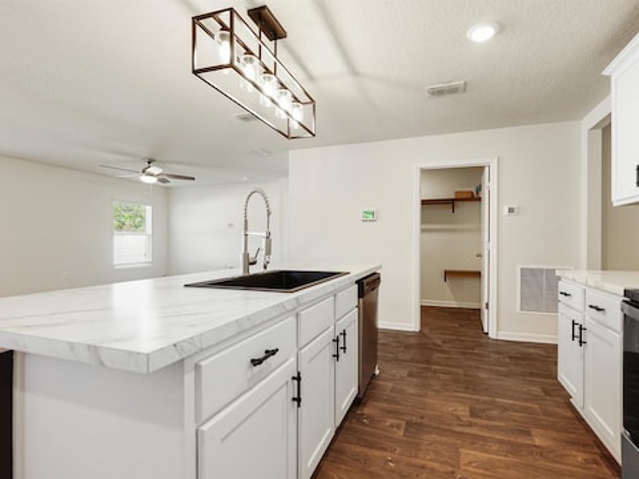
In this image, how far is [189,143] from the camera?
14.8 feet

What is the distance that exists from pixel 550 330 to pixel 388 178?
2.54 m

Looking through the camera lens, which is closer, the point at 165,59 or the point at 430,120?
the point at 165,59

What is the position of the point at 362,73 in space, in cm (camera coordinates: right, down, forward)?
(35, -129, 252)

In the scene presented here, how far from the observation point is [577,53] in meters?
2.15

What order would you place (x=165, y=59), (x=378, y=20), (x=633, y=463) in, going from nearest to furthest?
(x=633, y=463) → (x=378, y=20) → (x=165, y=59)

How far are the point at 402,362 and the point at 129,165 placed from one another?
5570 millimetres

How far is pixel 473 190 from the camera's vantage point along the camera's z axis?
518 centimetres

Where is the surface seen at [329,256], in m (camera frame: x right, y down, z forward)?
(0.16, 0.23, 4.53)

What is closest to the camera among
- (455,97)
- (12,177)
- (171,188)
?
(455,97)

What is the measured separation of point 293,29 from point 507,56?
150cm

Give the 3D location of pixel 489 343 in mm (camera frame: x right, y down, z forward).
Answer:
(1868, 1143, 3435)

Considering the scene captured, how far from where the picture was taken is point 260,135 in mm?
4111

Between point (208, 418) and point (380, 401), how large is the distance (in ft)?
5.68

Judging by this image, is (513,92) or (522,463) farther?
(513,92)

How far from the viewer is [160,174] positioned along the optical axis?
4.84 m

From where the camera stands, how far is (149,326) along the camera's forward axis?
86 centimetres

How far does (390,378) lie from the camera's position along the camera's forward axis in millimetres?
2619

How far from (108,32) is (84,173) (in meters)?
5.23

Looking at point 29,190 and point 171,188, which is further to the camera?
point 171,188

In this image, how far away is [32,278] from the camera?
18.4ft

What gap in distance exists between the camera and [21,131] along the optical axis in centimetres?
406

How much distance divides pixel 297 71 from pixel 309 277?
157 centimetres
